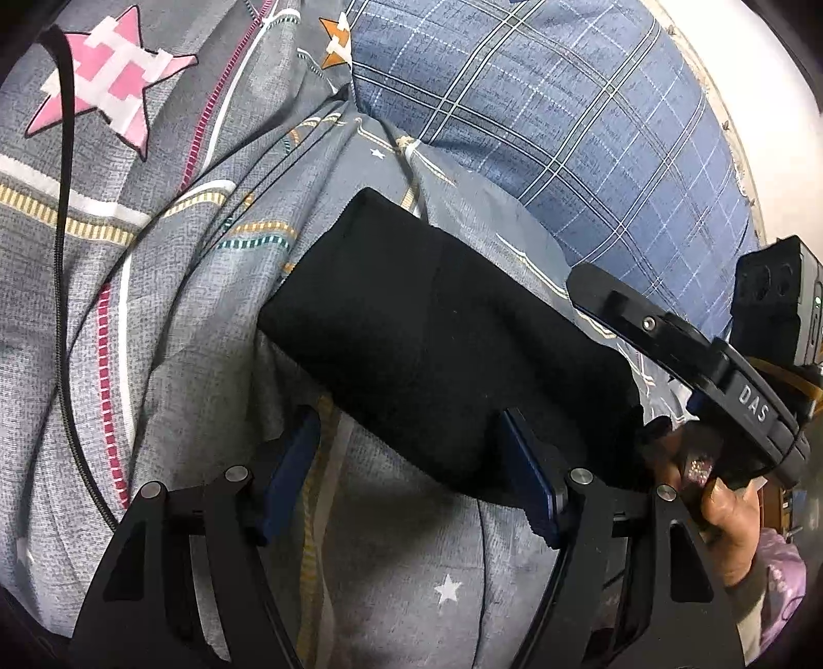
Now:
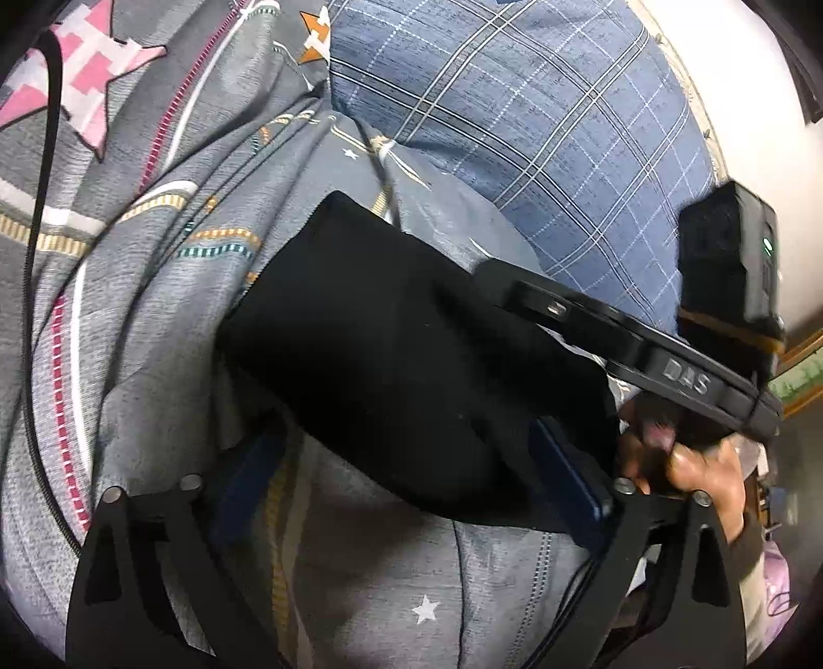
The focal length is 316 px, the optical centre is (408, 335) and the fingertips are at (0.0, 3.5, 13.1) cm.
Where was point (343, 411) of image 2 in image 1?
[376, 390]
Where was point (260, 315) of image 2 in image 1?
[298, 301]
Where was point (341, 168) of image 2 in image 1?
[369, 167]
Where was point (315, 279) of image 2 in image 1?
[350, 267]
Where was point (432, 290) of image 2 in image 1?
[459, 279]
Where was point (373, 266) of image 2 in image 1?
[403, 256]
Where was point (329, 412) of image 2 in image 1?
[363, 391]
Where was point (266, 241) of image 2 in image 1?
[302, 234]
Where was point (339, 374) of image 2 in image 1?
[373, 354]
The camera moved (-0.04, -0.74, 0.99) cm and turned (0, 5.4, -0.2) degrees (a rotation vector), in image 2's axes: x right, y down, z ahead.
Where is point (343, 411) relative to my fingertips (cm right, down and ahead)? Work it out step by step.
Match in image 1: (376, 390)
Lens distortion: too large to triangulate
Estimated depth ≈ 12.0 cm
Right of the camera = (x - centre x) × depth / focal length = (343 - 408) × 12.0 / 316 = -2.5 cm
Down from the camera = (y - centre y) × depth / focal length = (411 - 335) × 12.0 / 316 = 2.9 cm
Offset = (right, down, depth) - fingertips = (-2.5, 2.9, 12.0) - (0.0, 3.5, 13.1) = (-2.5, -0.6, -1.1) cm
Between the fingers? maybe
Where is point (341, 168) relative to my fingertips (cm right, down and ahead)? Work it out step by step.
Match in image 1: (369, 167)
Lens distortion: too large to triangulate
Estimated depth ≈ 22.1 cm
Right of the camera ≈ -5.3 cm
Down from the camera ≈ -13.2 cm
Offset = (right, down, depth) - fingertips = (-5.3, -13.2, 22.1) - (0.0, 3.5, 13.1) = (-5.3, -16.7, 9.0) cm
Between the fingers? no
